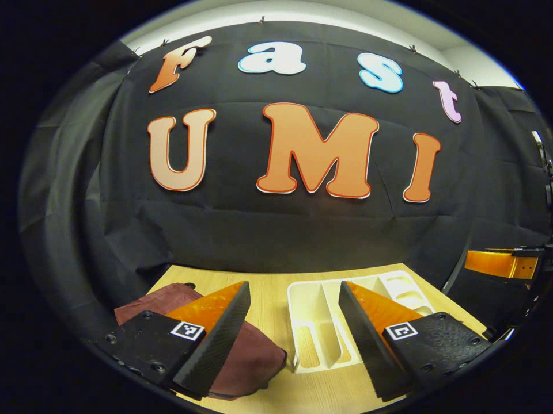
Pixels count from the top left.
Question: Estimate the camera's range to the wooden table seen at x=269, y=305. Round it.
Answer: About 41 centimetres.

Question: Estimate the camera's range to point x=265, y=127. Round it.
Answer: About 43 centimetres.

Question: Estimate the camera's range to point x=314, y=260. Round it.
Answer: About 55 centimetres.

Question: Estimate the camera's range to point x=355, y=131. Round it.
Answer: About 40 centimetres.

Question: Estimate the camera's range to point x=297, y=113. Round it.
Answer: About 41 centimetres.

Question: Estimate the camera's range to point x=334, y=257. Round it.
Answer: About 55 centimetres.

